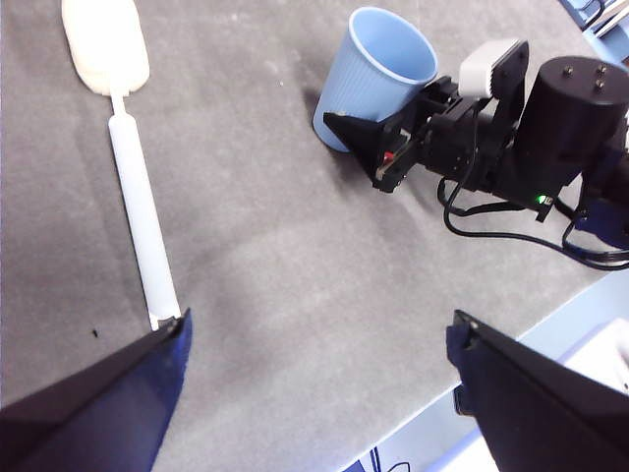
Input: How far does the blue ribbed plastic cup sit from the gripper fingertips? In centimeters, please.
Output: roughly 26.2 centimeters
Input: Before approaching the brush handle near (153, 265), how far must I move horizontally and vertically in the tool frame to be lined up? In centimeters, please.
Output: left 11.2 centimeters; down 5.1 centimeters
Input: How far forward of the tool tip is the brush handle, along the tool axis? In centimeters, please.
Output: roughly 15.7 centimeters
